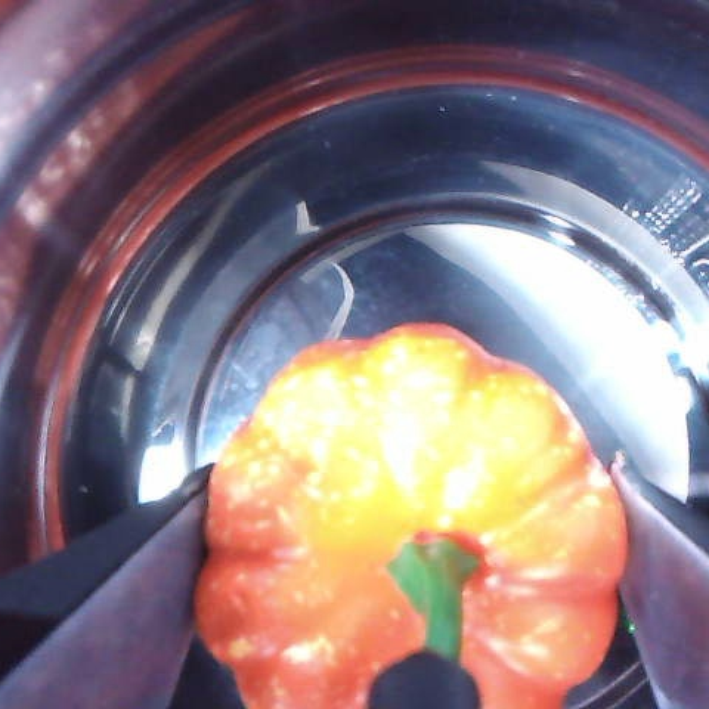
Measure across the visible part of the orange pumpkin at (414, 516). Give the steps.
True span ≈ 7.0 cm
Endpoints: (207, 516), (624, 516)
Span in pixels = 624 - 207 = 417 px
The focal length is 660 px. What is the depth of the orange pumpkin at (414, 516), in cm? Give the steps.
Depth = focal length · true span / span in pixels = 660 · 7.0 / 417 = 11.1 cm
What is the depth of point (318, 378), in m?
0.114
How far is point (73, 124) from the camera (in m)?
0.119
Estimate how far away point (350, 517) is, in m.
0.108
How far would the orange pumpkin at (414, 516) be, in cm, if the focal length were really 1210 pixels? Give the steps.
Depth = focal length · true span / span in pixels = 1210 · 7.0 / 417 = 20.3 cm
